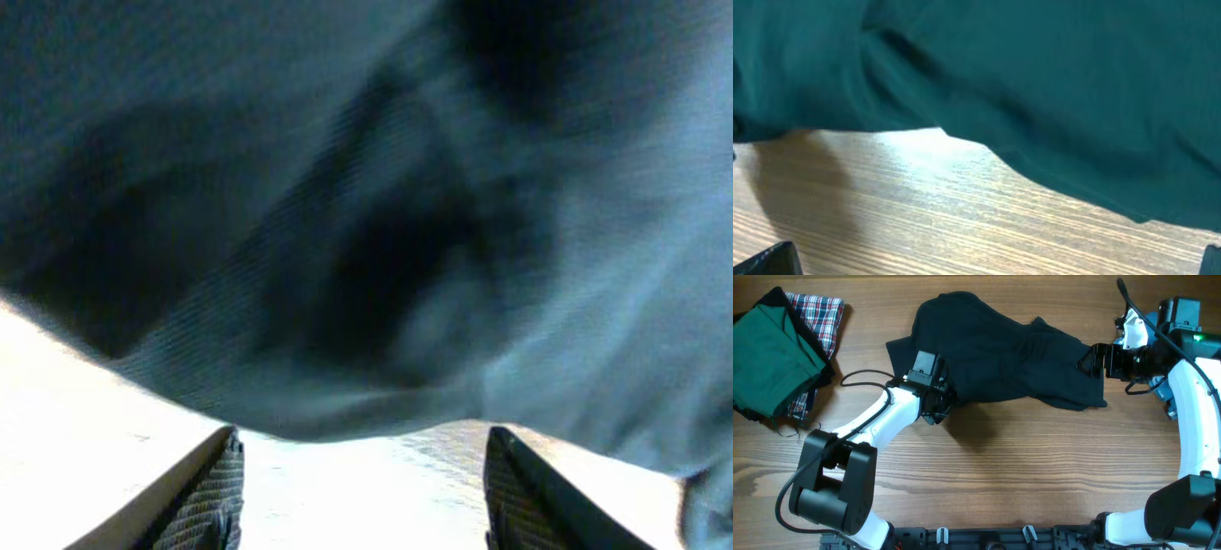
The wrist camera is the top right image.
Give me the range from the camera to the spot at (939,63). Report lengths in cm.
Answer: 30.7 cm
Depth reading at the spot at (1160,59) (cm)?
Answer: 24.3 cm
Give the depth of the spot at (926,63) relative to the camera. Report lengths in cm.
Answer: 31.1 cm
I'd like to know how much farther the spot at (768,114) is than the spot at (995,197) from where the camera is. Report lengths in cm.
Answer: 6.7 cm
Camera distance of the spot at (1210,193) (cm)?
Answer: 23.7 cm
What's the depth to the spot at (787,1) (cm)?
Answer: 35.2 cm
